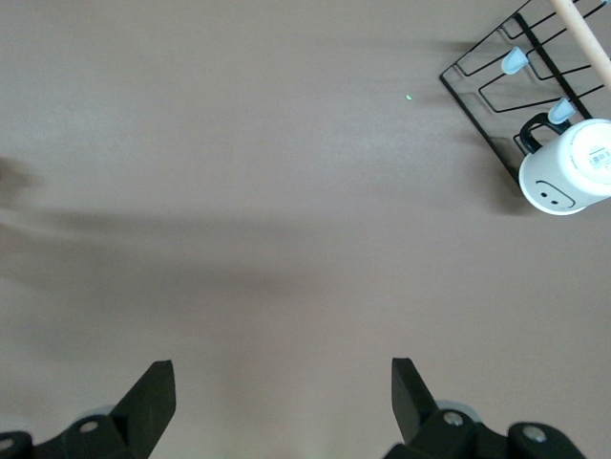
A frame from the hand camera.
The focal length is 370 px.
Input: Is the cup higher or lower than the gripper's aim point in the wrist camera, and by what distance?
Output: Up by 9.5 cm.
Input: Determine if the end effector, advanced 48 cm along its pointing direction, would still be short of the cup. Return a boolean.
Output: False
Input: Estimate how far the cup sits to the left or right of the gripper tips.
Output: Right by 29.0 cm.
